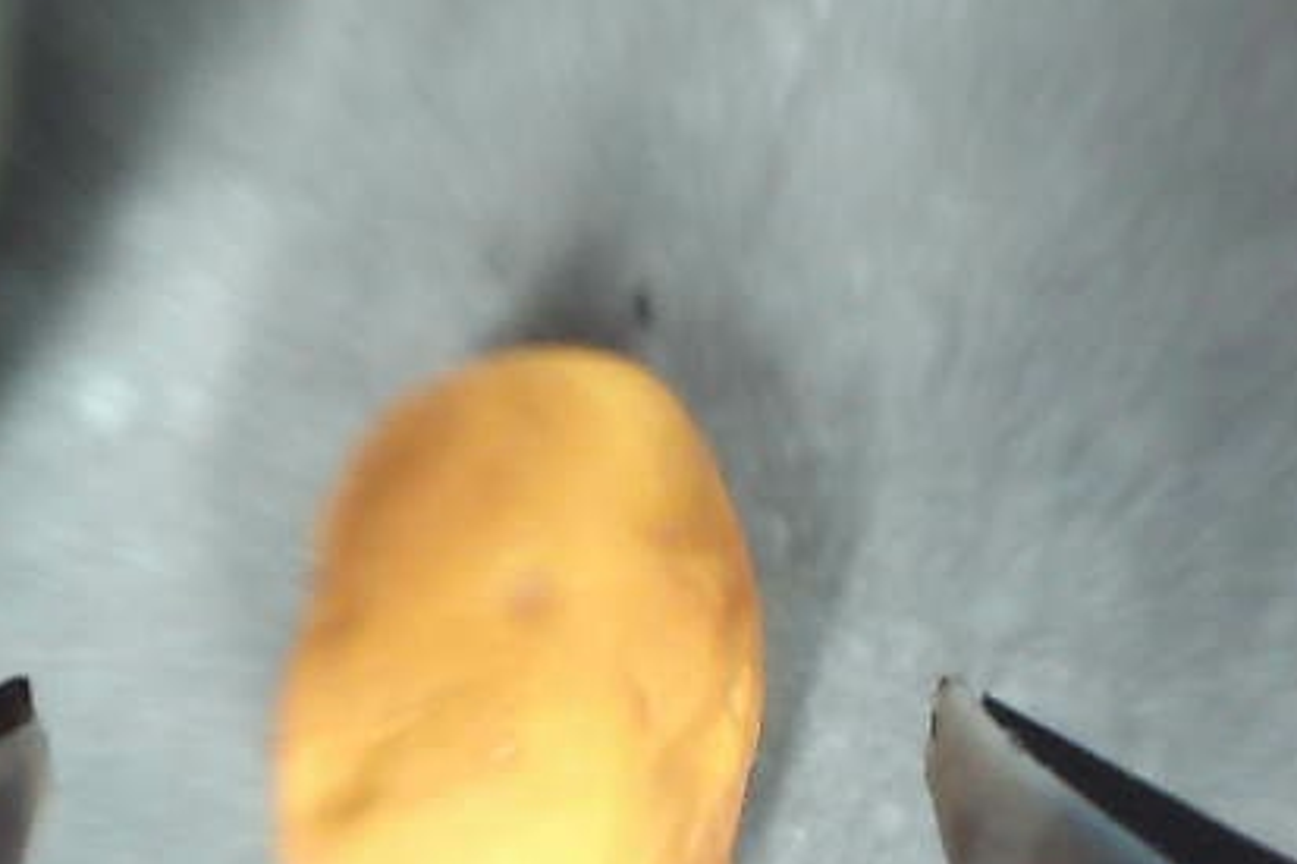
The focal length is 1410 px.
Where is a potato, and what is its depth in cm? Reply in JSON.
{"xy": [516, 714], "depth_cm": 16.8}
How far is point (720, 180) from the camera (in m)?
0.222
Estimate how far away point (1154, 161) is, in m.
0.214
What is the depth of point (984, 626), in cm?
21.3
